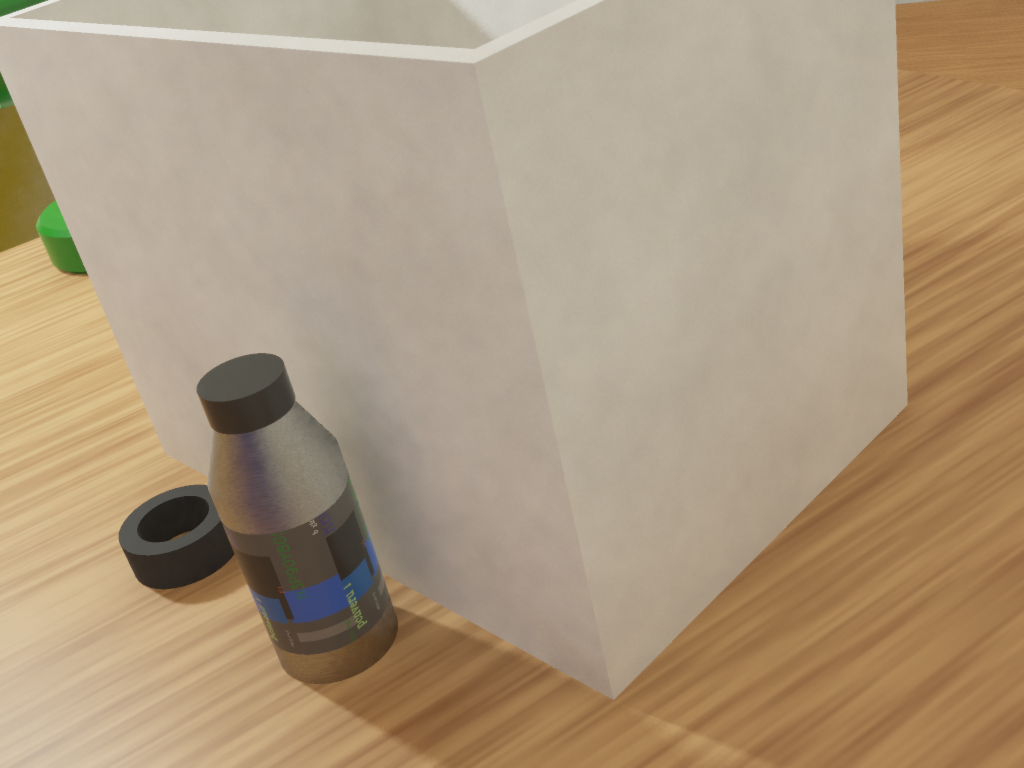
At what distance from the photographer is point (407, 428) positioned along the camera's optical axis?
1.310ft

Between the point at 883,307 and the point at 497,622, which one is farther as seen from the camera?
the point at 883,307

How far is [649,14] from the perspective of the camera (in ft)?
1.06

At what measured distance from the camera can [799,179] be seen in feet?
1.31

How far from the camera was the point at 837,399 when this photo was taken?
456 mm

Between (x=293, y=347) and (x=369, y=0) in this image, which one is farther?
(x=369, y=0)

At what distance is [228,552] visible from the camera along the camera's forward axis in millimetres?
504

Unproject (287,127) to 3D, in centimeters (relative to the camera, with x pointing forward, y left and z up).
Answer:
(35.6, 6.9, 7.8)

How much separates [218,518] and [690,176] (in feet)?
0.86

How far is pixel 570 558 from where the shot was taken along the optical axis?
36.7cm

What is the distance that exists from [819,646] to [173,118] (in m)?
0.29

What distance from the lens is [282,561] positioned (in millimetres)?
398

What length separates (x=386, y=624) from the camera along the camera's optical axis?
434mm

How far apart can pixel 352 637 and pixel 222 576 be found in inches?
3.95

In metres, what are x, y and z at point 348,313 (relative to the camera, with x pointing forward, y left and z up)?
(0.388, 0.054, 0.023)

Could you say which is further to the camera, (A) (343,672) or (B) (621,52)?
(A) (343,672)

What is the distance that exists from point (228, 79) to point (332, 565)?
166 mm

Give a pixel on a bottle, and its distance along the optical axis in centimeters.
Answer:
[294,523], 39.2 centimeters
